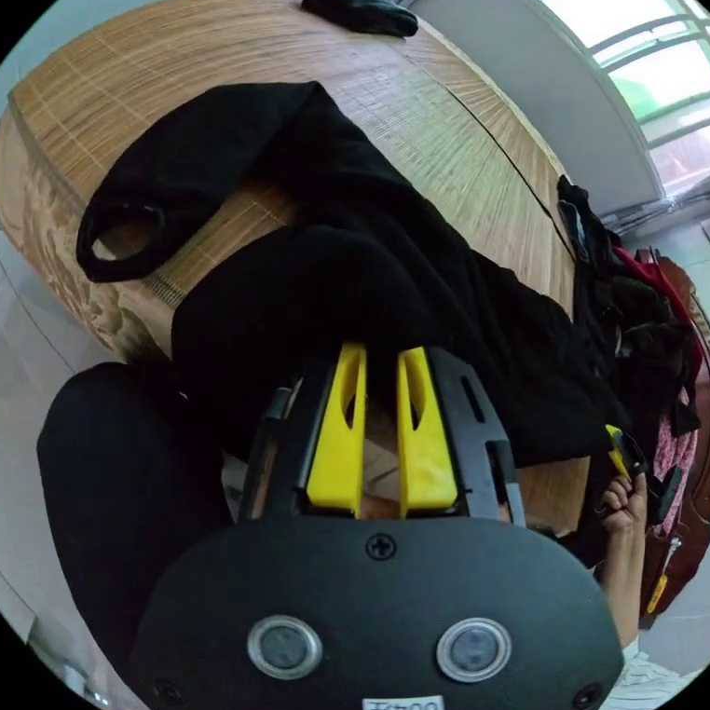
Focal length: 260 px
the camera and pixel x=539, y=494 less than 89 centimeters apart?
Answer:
Yes.
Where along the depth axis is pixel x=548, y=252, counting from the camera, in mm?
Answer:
It's roughly 565 millimeters from the lens.
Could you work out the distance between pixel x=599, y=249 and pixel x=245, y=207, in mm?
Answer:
~1119 millimeters
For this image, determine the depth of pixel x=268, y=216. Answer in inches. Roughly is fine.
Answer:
Close to 9 inches.
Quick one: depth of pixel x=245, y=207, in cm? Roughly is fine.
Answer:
23 centimeters.
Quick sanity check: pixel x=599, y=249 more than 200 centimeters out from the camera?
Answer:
No.
